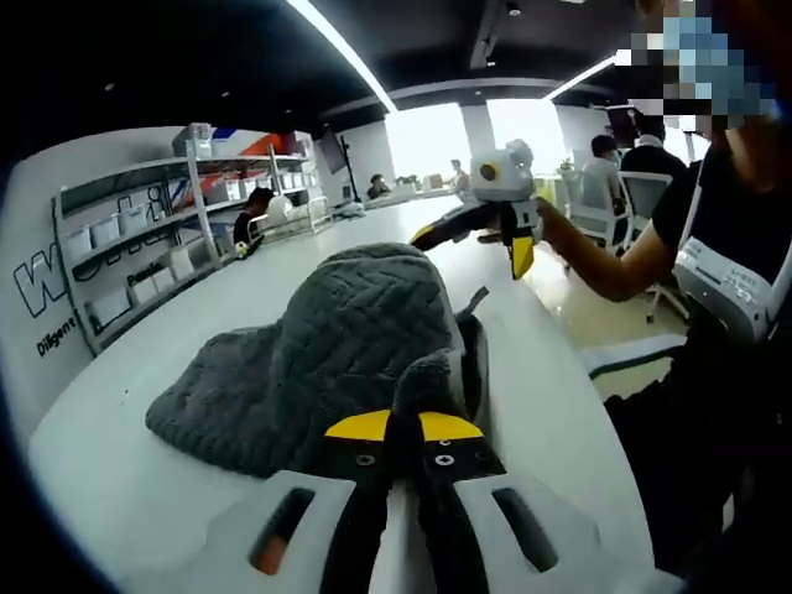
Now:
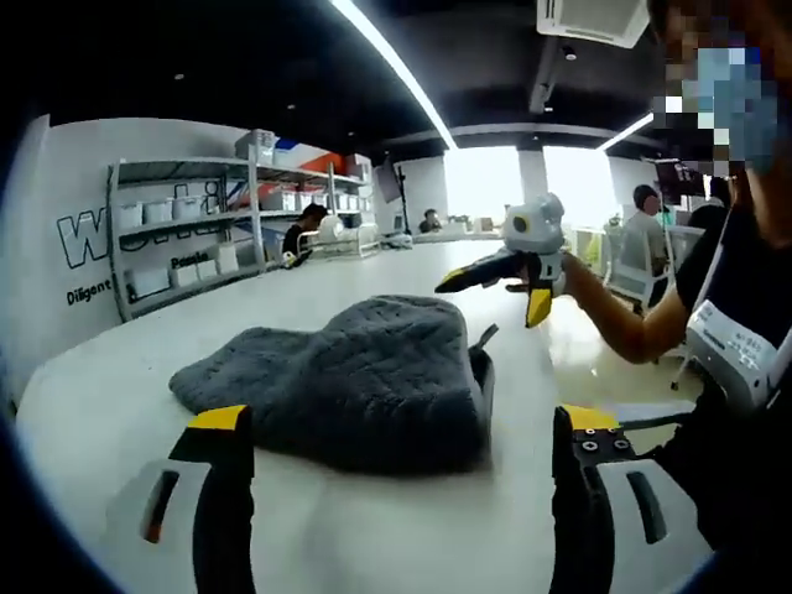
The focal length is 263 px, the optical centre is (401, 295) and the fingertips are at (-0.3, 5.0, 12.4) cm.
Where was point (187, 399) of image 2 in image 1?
[169, 435]
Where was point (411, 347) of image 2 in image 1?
[391, 322]
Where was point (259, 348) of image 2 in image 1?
[228, 357]
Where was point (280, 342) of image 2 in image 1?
[247, 344]
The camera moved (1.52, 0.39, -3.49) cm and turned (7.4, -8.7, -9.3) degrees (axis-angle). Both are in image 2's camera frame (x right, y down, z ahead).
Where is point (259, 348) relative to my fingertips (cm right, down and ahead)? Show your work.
Match in image 1: (228, 357)
Lens distortion: too large to triangulate
Estimated depth: about 27.9 cm
Right of the camera: about -17.1 cm
Down from the camera: about 6.3 cm
From the fingertips = (right, down, depth) - fingertips = (-17.1, 6.3, 27.9) - (-0.3, 5.0, 12.4) = (-16.8, 1.3, 15.5) cm
Between the fingers? no
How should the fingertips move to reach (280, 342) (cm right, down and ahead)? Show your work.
Match in image 1: (247, 344)
Lens distortion: too large to triangulate
Estimated depth: about 29.4 cm
Right of the camera: about -14.8 cm
Down from the camera: about 5.7 cm
From the fingertips = (right, down, depth) - fingertips = (-14.8, 5.7, 29.4) - (-0.3, 5.0, 12.4) = (-14.5, 0.7, 17.0) cm
Between the fingers? no
